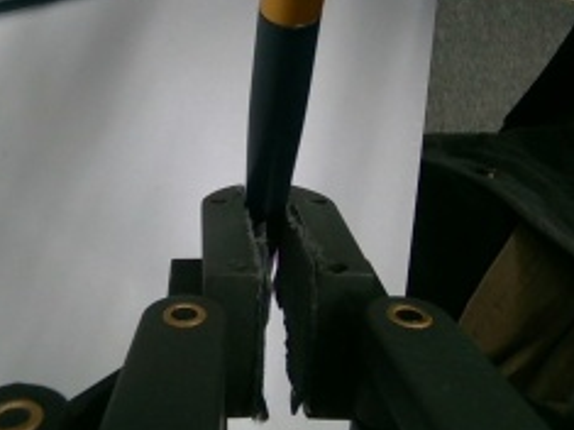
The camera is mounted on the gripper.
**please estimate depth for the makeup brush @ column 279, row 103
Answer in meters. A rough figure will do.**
0.08

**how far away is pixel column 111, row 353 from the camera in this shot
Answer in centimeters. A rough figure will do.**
17

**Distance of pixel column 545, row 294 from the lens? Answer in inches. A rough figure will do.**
13

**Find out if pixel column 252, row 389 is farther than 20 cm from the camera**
no

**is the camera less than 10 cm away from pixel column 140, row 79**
no

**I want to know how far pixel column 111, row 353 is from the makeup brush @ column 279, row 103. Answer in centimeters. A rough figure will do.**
12

